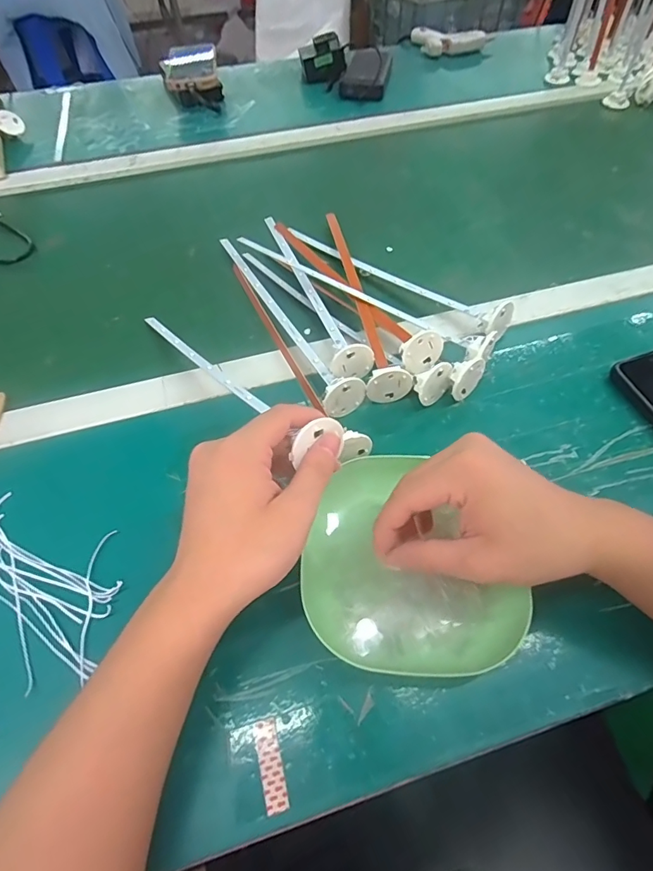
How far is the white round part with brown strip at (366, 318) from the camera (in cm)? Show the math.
Edge pixels: (332, 215), (383, 402)
Real size ≈ 19.5 cm
Apparent size = √((383 − 332)² + (402 − 215)²) = 194 px
Focal length ≈ 470 px
Depth = focal length × real size / apparent size = 470 × 19.5 / 194 = 47.2 cm
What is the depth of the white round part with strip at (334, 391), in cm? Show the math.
Edge pixels: (220, 242), (365, 394)
Real size ≈ 20.6 cm
Apparent size = √((365 − 220)² + (394 − 242)²) = 210 px
Depth = focal length × real size / apparent size = 470 × 20.6 / 210 = 46.1 cm
